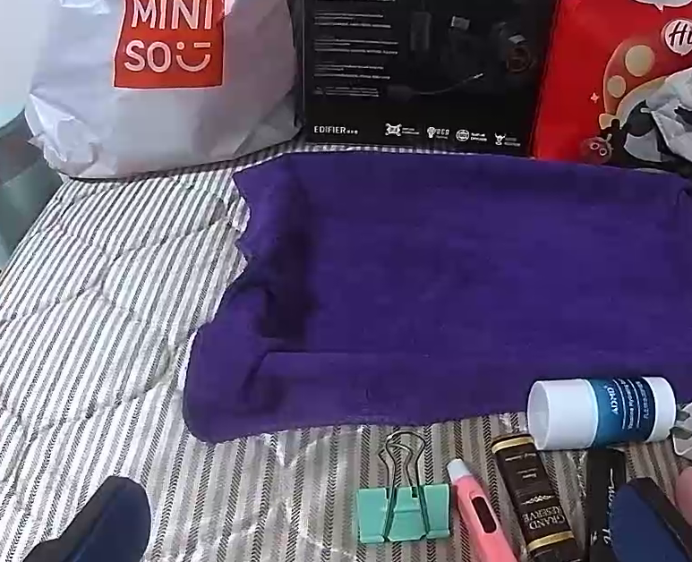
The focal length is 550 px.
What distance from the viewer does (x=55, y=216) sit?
1.407ft

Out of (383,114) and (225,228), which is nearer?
(225,228)

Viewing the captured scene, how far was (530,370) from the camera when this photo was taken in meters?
0.263

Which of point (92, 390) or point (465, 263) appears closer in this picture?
point (92, 390)

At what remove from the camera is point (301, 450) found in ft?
0.872

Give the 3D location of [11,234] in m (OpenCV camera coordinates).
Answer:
(-0.335, -0.052, 0.475)

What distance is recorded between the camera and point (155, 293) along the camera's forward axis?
0.354 m

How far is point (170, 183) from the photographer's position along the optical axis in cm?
45.6

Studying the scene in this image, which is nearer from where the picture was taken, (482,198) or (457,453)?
(457,453)

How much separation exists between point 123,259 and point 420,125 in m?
0.279

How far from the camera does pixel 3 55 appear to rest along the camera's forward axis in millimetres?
522

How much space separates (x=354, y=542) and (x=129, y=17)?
1.264ft

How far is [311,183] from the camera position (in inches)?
15.91

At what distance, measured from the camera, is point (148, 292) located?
0.355m

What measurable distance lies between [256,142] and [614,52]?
318mm

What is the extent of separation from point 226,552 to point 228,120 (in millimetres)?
332

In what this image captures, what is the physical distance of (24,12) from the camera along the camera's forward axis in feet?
1.594

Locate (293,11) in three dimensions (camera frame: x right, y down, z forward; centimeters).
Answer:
(-4.7, -22.6, 42.0)

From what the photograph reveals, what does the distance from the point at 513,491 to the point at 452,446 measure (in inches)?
1.63

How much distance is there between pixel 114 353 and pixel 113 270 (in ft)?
0.262

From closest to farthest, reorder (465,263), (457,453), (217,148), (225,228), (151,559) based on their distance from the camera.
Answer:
(151,559) < (457,453) < (465,263) < (225,228) < (217,148)

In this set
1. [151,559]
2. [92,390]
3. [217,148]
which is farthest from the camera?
[217,148]

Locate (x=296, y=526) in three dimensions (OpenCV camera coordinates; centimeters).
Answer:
(-2.4, 11.3, 23.5)
